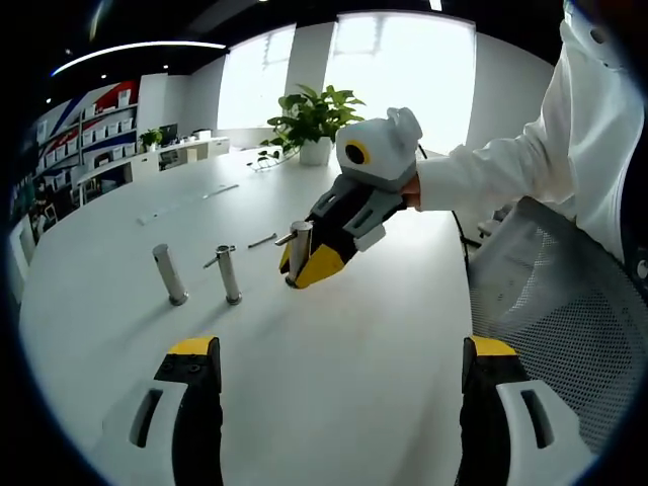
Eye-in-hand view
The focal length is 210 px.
**Depth reading at the surface at <362, 354> in centimeters?**
around 17.2 centimeters

**Please report the distance between the lens and the surface at <174, 196>. (Unit: centimeters)**
around 43.6 centimeters

**How far away from the viewer does the surface at <241, 209> sit in centimeters?**
around 39.9 centimeters

**Is the surface at <403, 304> farther from the camera than the surface at <232, 138>? (Y/N)**
N

**How far from the surface at <232, 138> is the surface at <241, 209> in centimeters?**
around 382.8 centimeters

**Length of the straight line joining the surface at <285, 355> and the surface at <403, 304> in centimeters?**
around 14.2 centimeters

**For this image, determine the depth of the surface at <427, 399>. (Unit: centimeters)**
around 13.3 centimeters

**Give me the range from the camera to the surface at <285, 355>. (Unit: centimeters)**
around 16.1 centimeters

